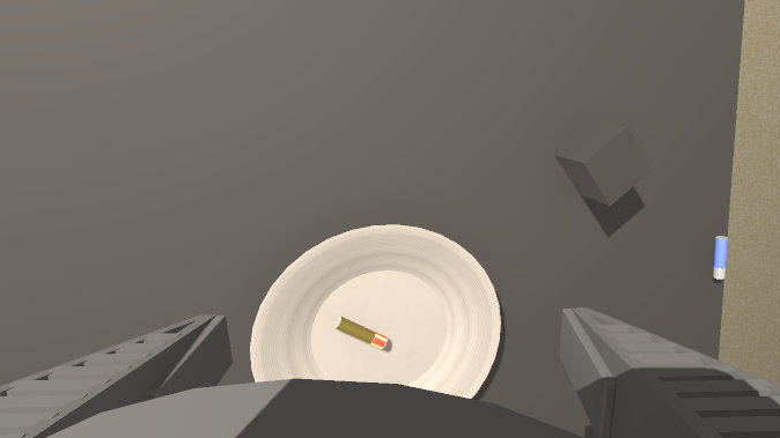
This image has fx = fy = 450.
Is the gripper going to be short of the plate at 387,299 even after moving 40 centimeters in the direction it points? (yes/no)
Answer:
No
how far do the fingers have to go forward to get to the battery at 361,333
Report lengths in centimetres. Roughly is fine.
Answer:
Roughly 22 centimeters ahead of the tips.
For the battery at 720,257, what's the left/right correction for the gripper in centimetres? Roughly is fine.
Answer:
Something like 30 centimeters right.
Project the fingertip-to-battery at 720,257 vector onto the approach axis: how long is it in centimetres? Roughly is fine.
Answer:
Around 32 centimeters to go.
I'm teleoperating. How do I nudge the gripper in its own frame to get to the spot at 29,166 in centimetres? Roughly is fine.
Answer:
25 centimeters left, 1 centimeter up and 19 centimeters forward in the gripper frame.
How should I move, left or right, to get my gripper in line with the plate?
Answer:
Hmm, left.
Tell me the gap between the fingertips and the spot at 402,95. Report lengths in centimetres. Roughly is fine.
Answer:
Around 26 centimeters, I'd say.
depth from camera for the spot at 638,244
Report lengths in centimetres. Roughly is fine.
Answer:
Around 44 centimeters.
